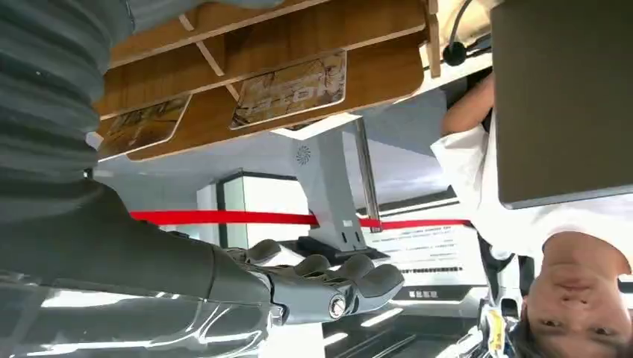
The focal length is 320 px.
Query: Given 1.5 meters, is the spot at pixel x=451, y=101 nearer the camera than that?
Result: Yes.
